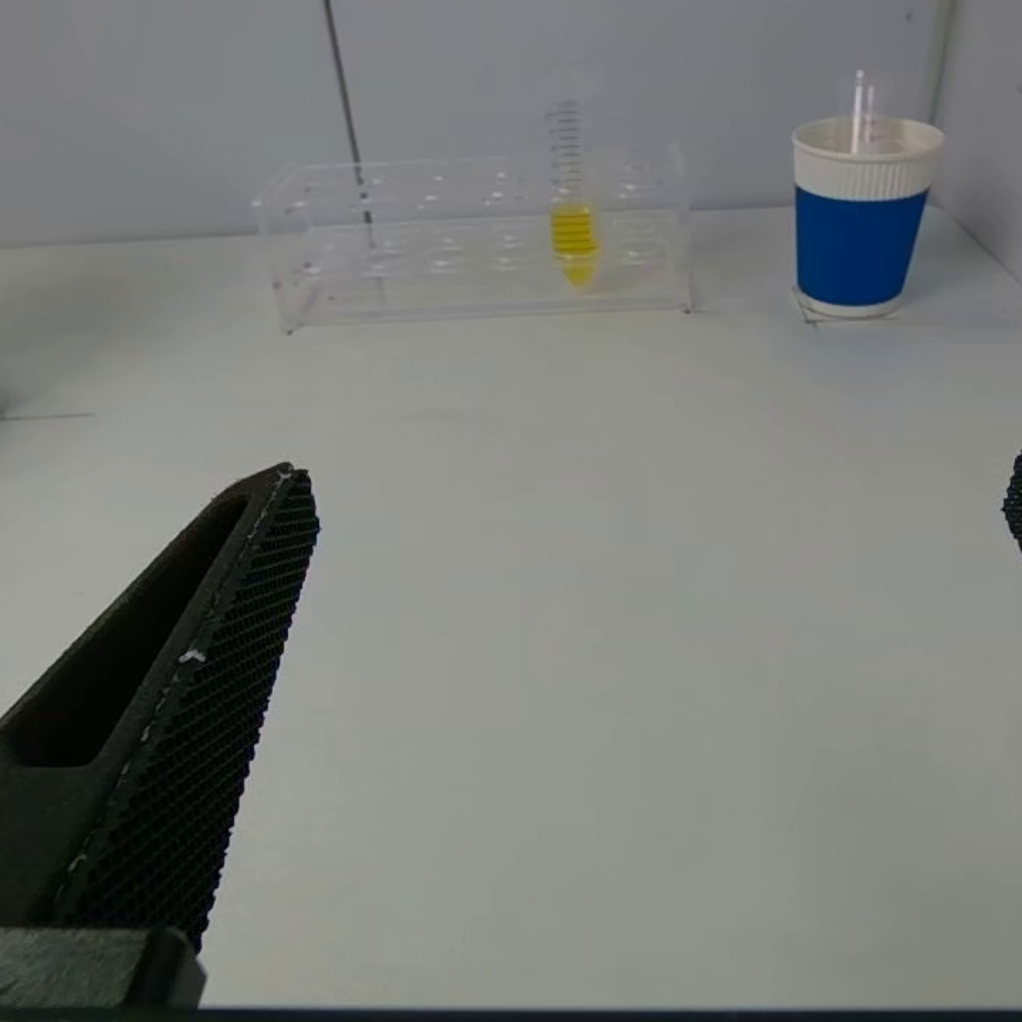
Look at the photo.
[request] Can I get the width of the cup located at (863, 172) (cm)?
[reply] Looks like 6.3 cm.
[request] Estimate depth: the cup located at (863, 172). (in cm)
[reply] Depth: 45.5 cm.
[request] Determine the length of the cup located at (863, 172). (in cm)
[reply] Estimated 10.6 cm.
